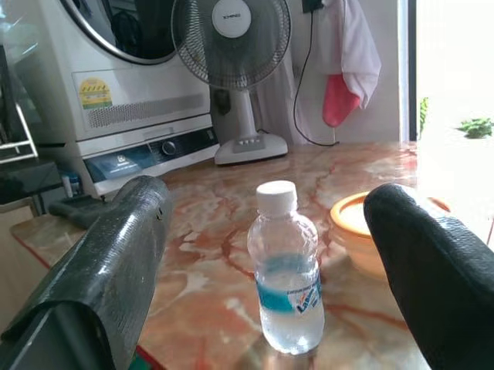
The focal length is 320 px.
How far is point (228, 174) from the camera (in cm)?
86.4
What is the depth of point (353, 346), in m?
0.252
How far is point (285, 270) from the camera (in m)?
0.228
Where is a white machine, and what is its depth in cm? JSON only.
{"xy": [115, 85], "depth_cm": 100.1}
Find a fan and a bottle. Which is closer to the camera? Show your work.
Fan: pixel (231, 69), depth ≈ 97.0 cm
Bottle: pixel (288, 270), depth ≈ 22.8 cm
Comparison: 22.8 < 97.0
Closer to the camera: bottle
